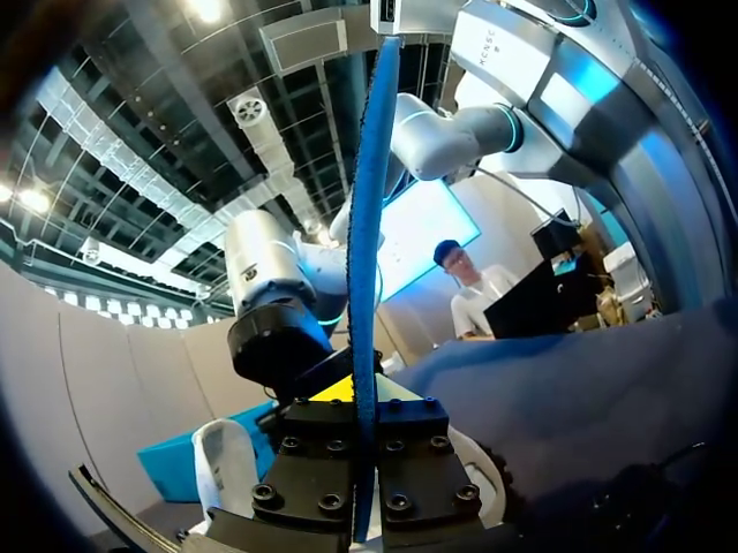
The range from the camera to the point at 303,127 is 432.9cm.
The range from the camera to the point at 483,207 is 226.3cm.
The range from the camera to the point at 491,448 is 19.0cm.
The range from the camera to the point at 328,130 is 471.3cm.
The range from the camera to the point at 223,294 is 633.0cm.
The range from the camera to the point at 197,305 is 608.3cm.
